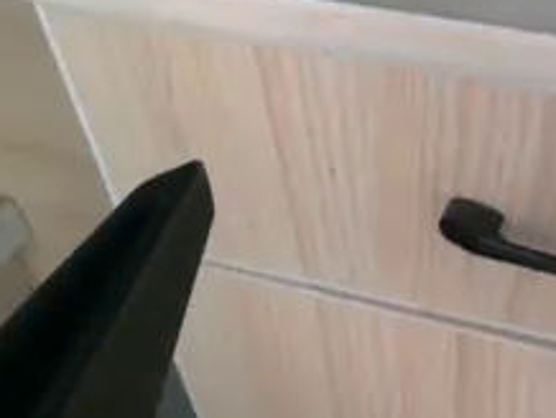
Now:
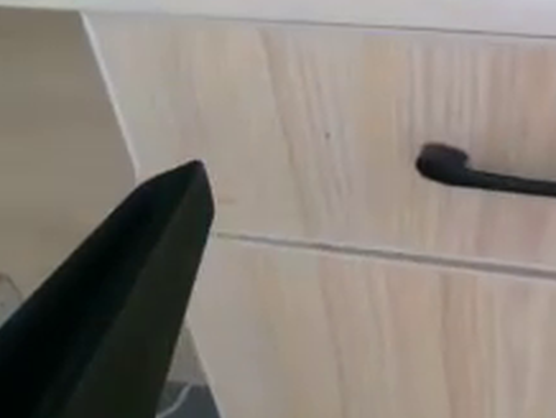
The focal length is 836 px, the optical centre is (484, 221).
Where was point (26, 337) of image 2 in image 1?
on the gripper
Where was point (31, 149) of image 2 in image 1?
[37, 76]
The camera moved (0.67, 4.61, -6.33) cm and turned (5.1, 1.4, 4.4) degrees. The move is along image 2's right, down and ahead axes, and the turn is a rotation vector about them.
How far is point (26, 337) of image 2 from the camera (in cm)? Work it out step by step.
Same point in image 1: it moves with the camera, so can't triangulate
Depth ~ 8.3 cm
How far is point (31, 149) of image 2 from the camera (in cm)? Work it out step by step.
Same point in image 1: (37, 76)
Lens distortion: too large to triangulate
Depth ~ 100.0 cm
